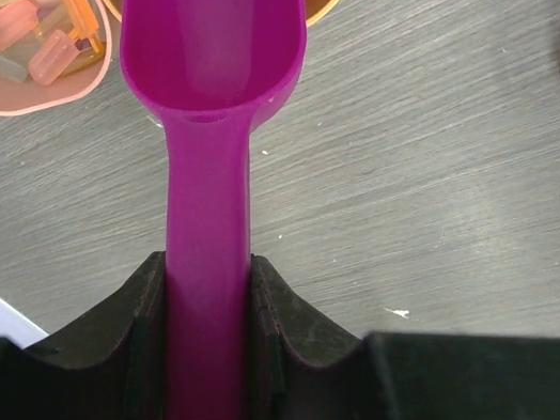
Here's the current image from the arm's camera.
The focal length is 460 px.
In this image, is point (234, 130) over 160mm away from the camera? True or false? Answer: False
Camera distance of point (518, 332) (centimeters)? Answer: Point (518, 332) is at a depth of 39.8cm.
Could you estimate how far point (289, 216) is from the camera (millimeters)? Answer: The distance between the lens and point (289, 216) is 313mm.
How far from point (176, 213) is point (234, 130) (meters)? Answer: The 3D distance between point (234, 130) and point (176, 213) comes to 0.024m.
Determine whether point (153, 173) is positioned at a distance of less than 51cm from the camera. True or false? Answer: True
